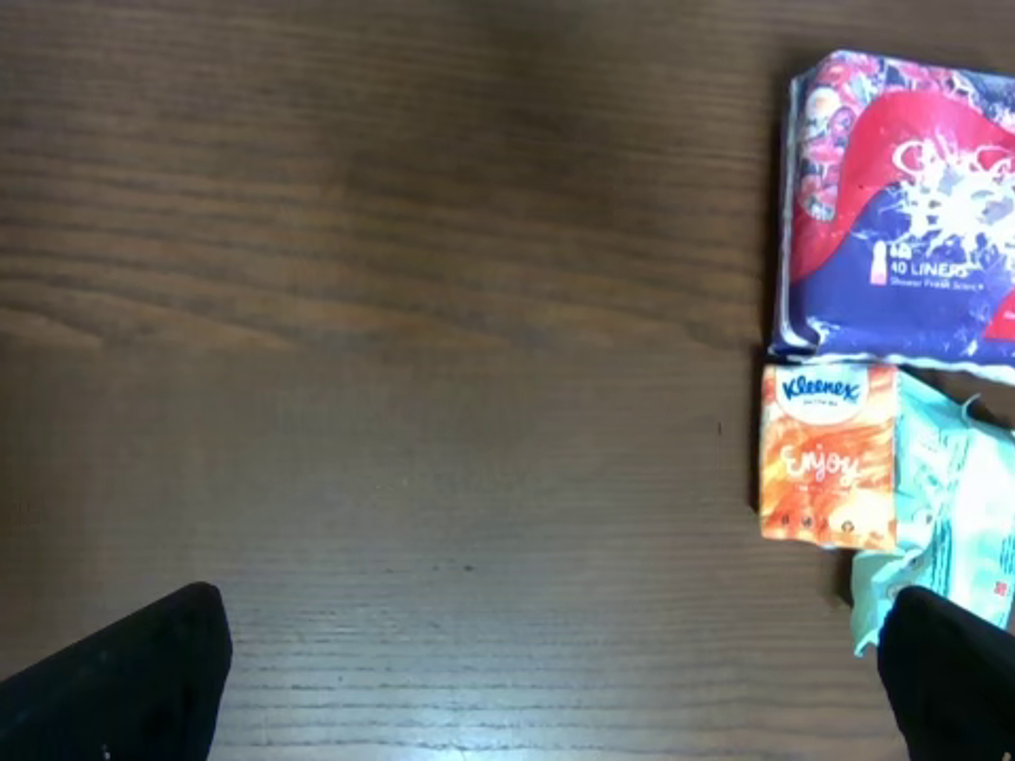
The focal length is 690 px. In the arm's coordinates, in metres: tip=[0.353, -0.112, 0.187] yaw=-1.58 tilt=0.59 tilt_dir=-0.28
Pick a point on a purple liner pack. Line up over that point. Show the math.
Purple liner pack: pixel (931, 201)
Where the gripper would land: (463, 514)
Gap right in the picture ≈ 0.173 m
Gap up in the picture ≈ 0.124 m
Picture right, in the arm's axes = (cos(yaw), sin(yaw)) = (cos(-1.58), sin(-1.58)) = (-0.009, -1.000)
Picture up, in the arm's axes = (-sin(yaw), cos(yaw)) = (1.000, -0.009)
Move = gap right × picture right + gap up × picture up = 0.173 × (-0.009, -1.000) + 0.124 × (1.000, -0.009) = (0.122, -0.174) m
New position = tip + move = (0.353, -0.112) + (0.122, -0.174) = (0.475, -0.286) m
Length of the move = √(0.122² + (-0.174)²) = 0.213 m
Lined up already (within 0.02 m)? 0.213 ≥ 0.02, so no
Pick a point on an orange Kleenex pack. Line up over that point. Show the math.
Orange Kleenex pack: pixel (825, 449)
Where the gripper would land: (463, 514)
Gap right in the picture ≈ 0.144 m
Gap up in the picture ≈ 0.029 m
Picture right, in the arm's axes = (cos(yaw), sin(yaw)) = (cos(-1.58), sin(-1.58)) = (-0.009, -1.000)
Picture up, in the arm's axes = (-sin(yaw), cos(yaw)) = (1.000, -0.009)
Move = gap right × picture right + gap up × picture up = 0.144 × (-0.009, -1.000) + 0.029 × (1.000, -0.009) = (0.028, -0.144) m
New position = tip + move = (0.353, -0.112) + (0.028, -0.144) = (0.381, -0.256) m
Length of the move = √(0.028² + (-0.144)²) = 0.147 m
Lined up already (within 0.02 m)? 0.147 ≥ 0.02, so no
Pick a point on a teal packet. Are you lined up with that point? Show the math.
Teal packet: pixel (948, 518)
Where the gripper would land: (463, 514)
Gap right in the picture ≈ 0.200 m
Gap up in the picture ≈ 0.001 m
Picture right, in the arm's axes = (cos(yaw), sin(yaw)) = (cos(-1.58), sin(-1.58)) = (-0.009, -1.000)
Picture up, in the arm's axes = (-sin(yaw), cos(yaw)) = (1.000, -0.009)
Move = gap right × picture right + gap up × picture up = 0.200 × (-0.009, -1.000) + 0.001 × (1.000, -0.009) = (-0.001, -0.200) m
New position = tip + move = (0.353, -0.112) + (-0.001, -0.200) = (0.352, -0.312) m
Length of the move = √((-0.001)² + (-0.200)²) = 0.200 m
Lined up (within 0.02 m)? 0.200 ≥ 0.02, so no
